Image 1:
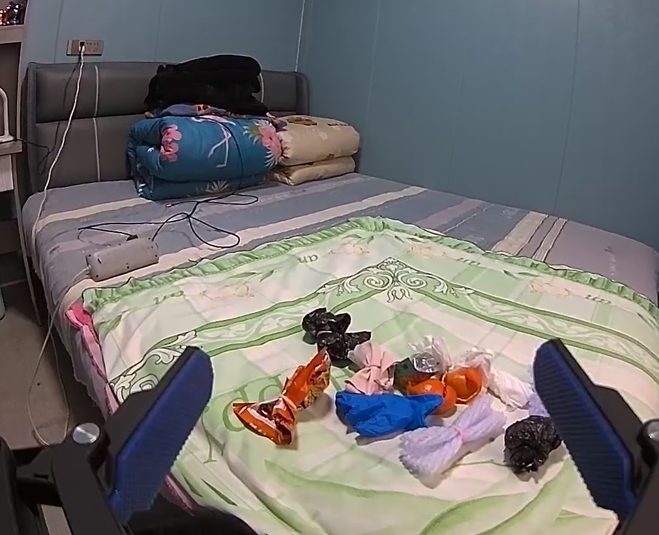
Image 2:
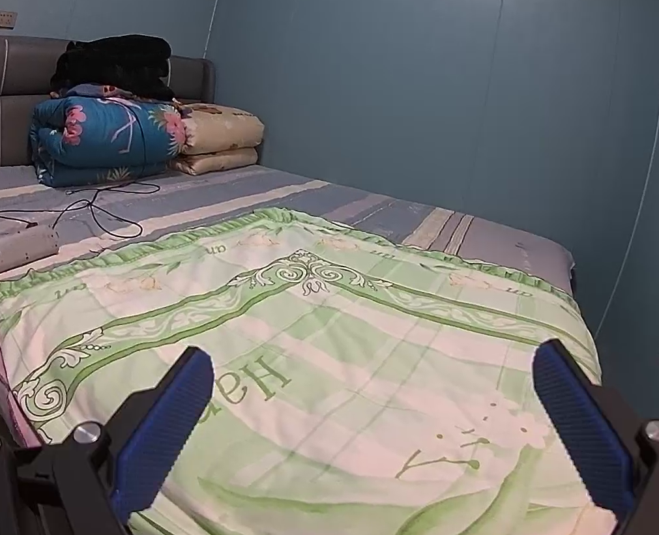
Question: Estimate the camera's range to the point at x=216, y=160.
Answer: About 1941 mm.

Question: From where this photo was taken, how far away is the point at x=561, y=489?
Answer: About 340 mm.

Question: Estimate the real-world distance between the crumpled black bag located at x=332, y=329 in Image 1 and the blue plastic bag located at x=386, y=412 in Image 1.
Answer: About 224 mm.

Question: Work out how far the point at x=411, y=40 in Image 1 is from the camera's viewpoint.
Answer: About 1971 mm.

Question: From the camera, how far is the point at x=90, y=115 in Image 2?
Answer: About 1219 mm.

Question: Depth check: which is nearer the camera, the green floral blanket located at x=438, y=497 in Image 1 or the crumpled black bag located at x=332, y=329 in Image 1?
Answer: The green floral blanket.

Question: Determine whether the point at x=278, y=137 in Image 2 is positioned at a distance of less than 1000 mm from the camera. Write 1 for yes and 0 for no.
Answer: 0

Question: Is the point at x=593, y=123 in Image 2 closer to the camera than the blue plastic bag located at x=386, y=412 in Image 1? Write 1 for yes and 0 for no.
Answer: 0

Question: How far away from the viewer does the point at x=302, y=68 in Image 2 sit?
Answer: About 2089 mm.

